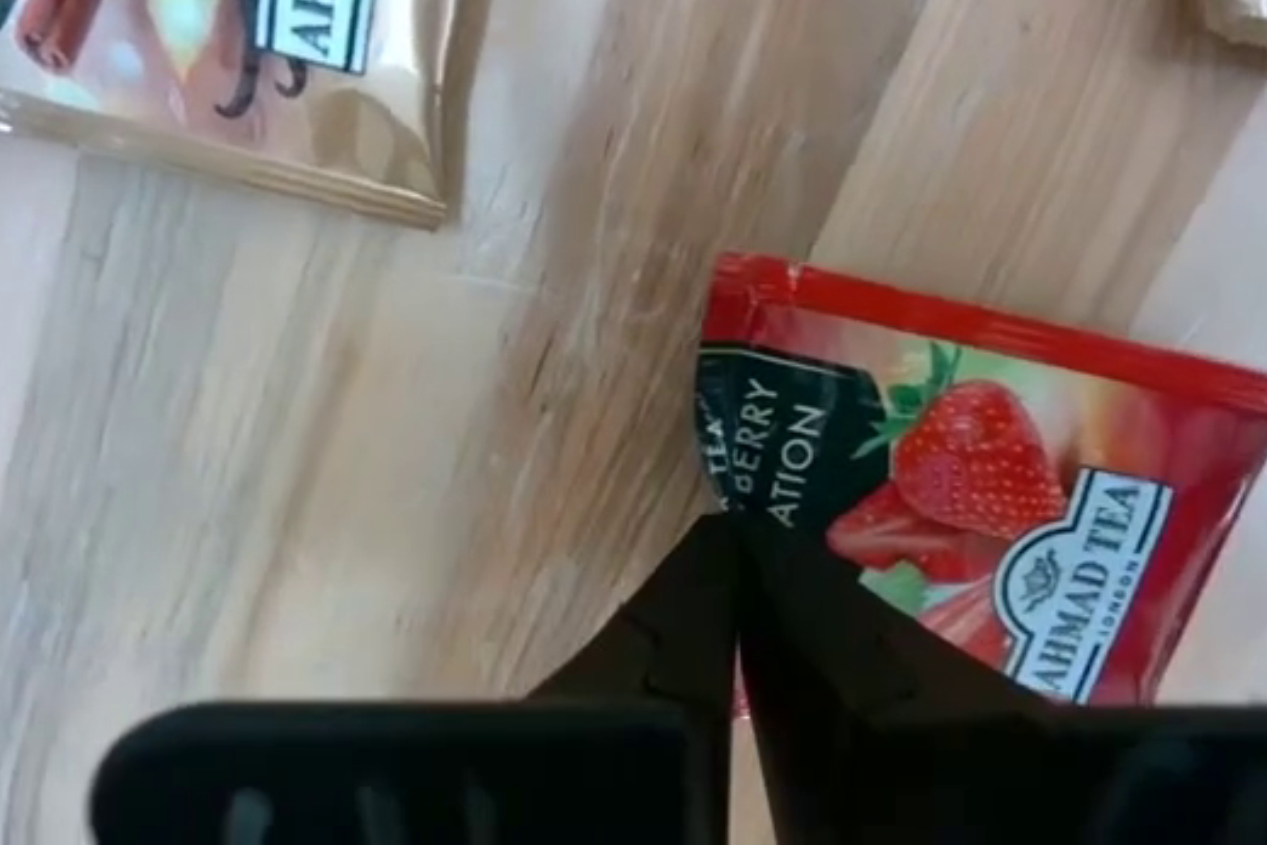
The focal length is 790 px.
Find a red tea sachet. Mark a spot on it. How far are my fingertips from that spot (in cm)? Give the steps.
Where the fingertips would meet: at (741, 554), depth ~ 11.0 cm
Red tea sachet: at (1015, 457), depth ~ 10.4 cm
Forward = object depth - fingertip depth = 10.4 - 11.0 = -0.6 cm
Right of the fingertips ~ 3.6 cm
Down from the fingertips ~ -1.4 cm
Total distance = sqrt(forward**2 + right**2 + down**2) = sqrt((-0.6)**2 + 3.6**2 + (-1.4)**2) = 3.9 cm
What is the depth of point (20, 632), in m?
0.112
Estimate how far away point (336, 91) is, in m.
0.090
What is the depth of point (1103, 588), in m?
0.109
